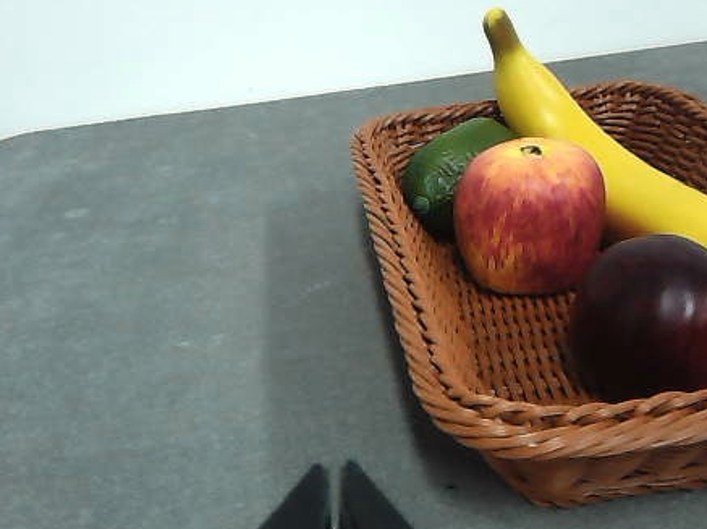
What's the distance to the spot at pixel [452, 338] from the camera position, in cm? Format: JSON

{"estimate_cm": 28.3}

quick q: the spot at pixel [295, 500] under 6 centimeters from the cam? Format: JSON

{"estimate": false}

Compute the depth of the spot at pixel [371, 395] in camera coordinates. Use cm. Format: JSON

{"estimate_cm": 31.8}

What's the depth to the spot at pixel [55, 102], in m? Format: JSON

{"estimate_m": 0.684}

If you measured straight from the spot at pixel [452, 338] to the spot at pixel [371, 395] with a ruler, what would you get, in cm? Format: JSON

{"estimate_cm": 5.4}

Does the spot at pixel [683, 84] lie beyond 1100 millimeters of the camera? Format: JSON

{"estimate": false}

